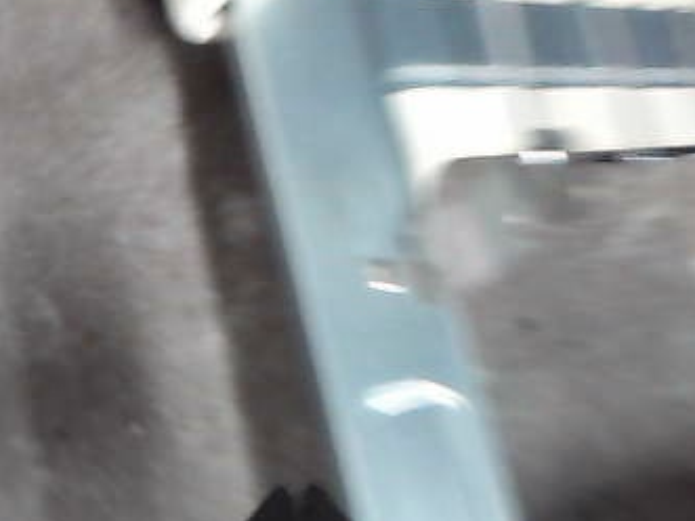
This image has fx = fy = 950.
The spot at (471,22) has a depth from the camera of 21 centimetres.
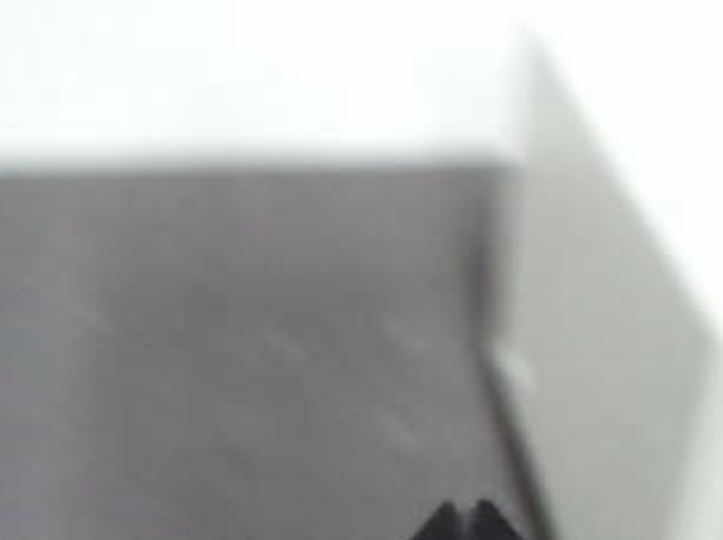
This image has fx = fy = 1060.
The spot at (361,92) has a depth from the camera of 71 centimetres.
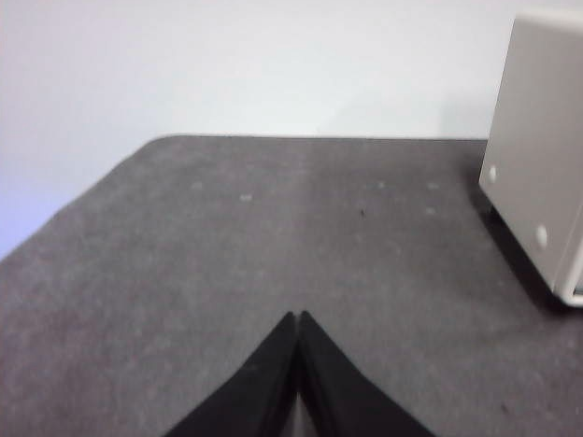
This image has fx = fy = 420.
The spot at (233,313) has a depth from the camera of 34 centimetres.
